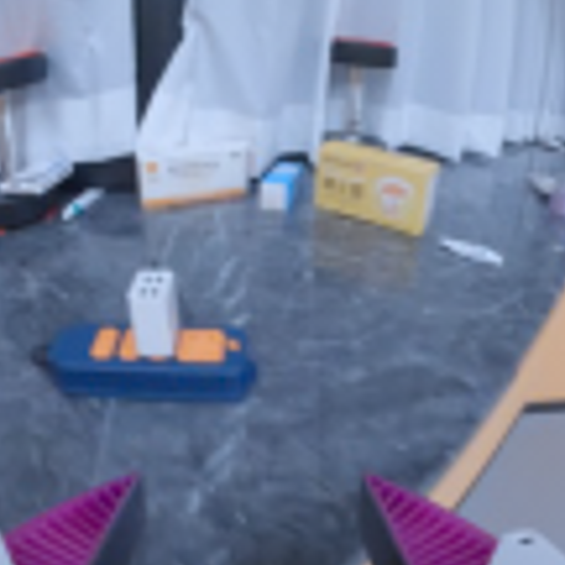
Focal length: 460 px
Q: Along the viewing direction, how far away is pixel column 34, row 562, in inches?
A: Its depth is about 3.3 inches.
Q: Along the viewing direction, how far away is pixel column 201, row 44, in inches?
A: Its depth is about 25.7 inches.
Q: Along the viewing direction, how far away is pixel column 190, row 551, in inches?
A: Its depth is about 9.3 inches.
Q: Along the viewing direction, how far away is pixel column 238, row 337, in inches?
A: Its depth is about 14.8 inches.
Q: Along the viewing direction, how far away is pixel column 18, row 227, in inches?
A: Its depth is about 24.1 inches.
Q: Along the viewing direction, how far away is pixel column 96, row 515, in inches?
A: Its depth is about 4.5 inches.
